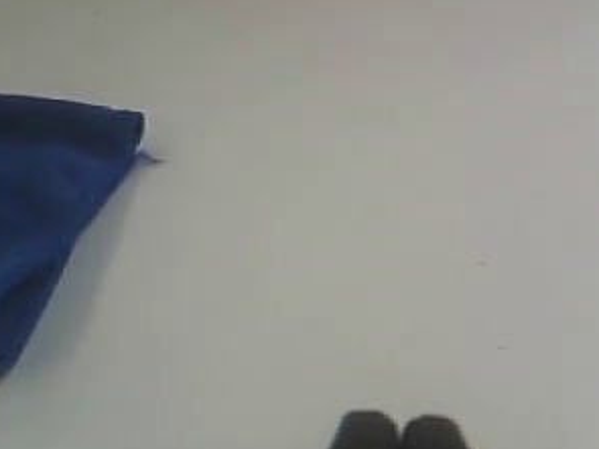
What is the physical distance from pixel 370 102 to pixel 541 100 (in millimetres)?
85

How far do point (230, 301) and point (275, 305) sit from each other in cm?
1.8

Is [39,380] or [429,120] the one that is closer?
[39,380]

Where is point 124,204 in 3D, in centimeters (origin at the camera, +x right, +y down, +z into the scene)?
(-7.5, -0.9, 44.5)

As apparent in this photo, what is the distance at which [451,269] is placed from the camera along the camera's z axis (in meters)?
0.39

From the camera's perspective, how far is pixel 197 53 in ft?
1.84

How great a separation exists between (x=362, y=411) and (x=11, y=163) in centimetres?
22.0

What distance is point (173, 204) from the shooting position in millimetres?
442

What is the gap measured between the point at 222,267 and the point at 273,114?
120 millimetres

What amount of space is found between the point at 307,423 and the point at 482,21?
1.038ft

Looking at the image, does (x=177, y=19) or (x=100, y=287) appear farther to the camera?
(x=177, y=19)

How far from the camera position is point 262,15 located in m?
0.59

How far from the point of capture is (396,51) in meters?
0.55

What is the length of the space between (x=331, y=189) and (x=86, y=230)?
10.5 centimetres

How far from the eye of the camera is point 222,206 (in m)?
0.44

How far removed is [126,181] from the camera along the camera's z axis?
0.46m

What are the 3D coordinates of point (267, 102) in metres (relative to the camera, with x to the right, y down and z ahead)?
(-0.016, -0.062, 0.510)

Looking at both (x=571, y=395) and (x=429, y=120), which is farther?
(x=429, y=120)

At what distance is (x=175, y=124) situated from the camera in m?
0.50

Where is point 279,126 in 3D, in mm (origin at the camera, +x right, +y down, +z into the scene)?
(-10, -47, 489)

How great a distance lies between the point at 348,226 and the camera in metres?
0.42
